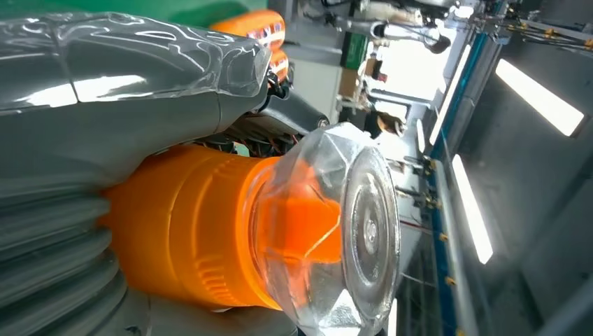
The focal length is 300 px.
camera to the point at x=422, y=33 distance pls 118.2 cm.
